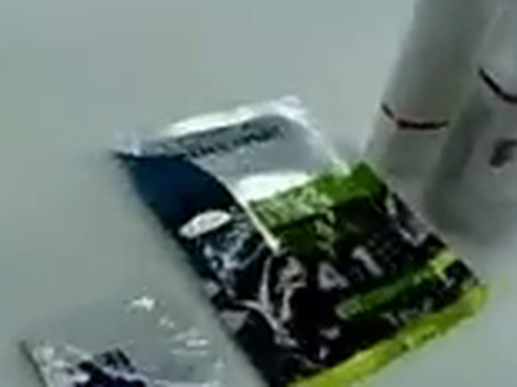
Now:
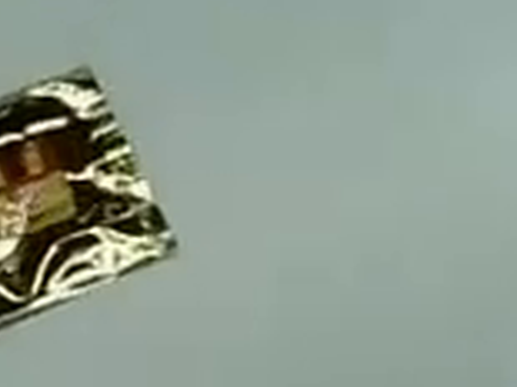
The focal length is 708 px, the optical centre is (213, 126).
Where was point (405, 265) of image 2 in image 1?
[80, 86]
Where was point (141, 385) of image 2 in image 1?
out of view
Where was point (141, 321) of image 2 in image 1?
out of view
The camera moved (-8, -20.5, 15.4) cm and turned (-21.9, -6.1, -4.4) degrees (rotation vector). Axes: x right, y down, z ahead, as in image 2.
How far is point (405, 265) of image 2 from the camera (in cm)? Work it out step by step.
Match in image 1: (80, 86)
Lens distortion: too large to triangulate
Depth by eye ≈ 19.3 cm
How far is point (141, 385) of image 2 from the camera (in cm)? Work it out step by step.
Match in image 1: out of view, so can't triangulate
Depth by eye ≈ 16.7 cm
